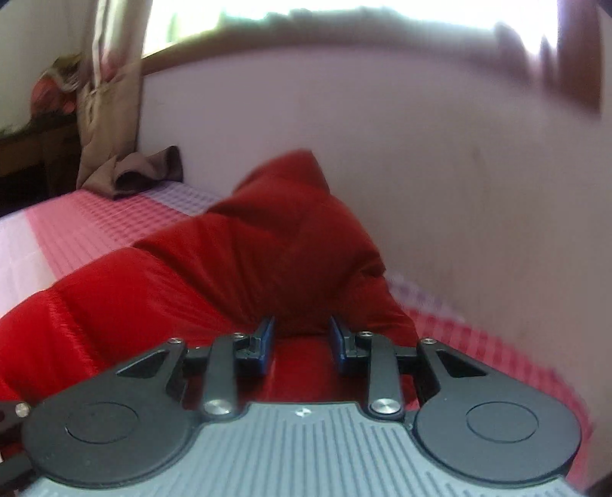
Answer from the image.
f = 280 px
The spot at (295, 28) is how far from the spot at (481, 379) in metres?
0.488 metres
Does the spot at (295, 28) lie beyond 0.1 metres of the camera? True or false?
true
How far away from the viewer does the spot at (481, 379) sit in metres?
0.061 metres
For this image, determine the depth of the spot at (329, 147). Measure in metres.
0.381 metres
does the spot at (169, 175) sit closer to the lens than the spot at (188, 84) does
True or false?
false
Compute the depth of the spot at (419, 277) in camera coordinates. Measure in metres.
0.356 metres
Camera distance of the spot at (508, 318) in metres?
0.281 metres
Determine the distance from the spot at (329, 147) to the spot at (508, 318). Measure in metres.
0.342 metres
